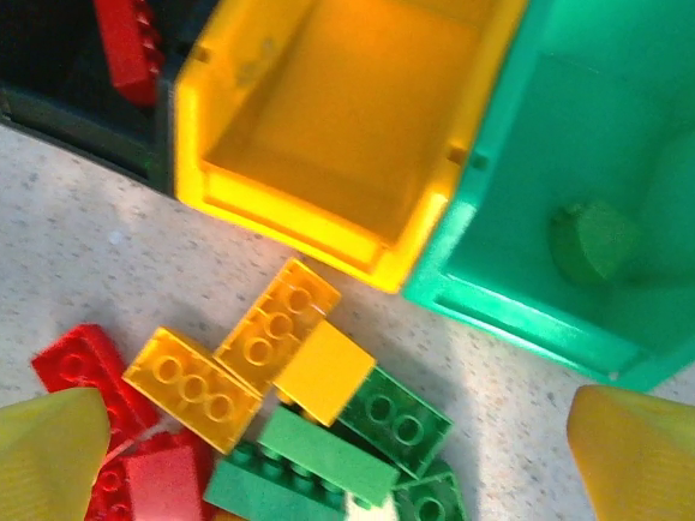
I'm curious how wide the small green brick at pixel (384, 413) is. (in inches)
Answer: 1.2 in
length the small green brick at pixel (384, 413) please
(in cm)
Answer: 4.6 cm
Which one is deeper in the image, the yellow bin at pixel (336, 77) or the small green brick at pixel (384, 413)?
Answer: the yellow bin
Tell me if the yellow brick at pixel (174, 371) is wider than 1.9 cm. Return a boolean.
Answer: true
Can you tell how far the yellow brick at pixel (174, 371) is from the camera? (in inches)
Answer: 9.3 in
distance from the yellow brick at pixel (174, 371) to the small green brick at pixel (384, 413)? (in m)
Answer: 0.106 m
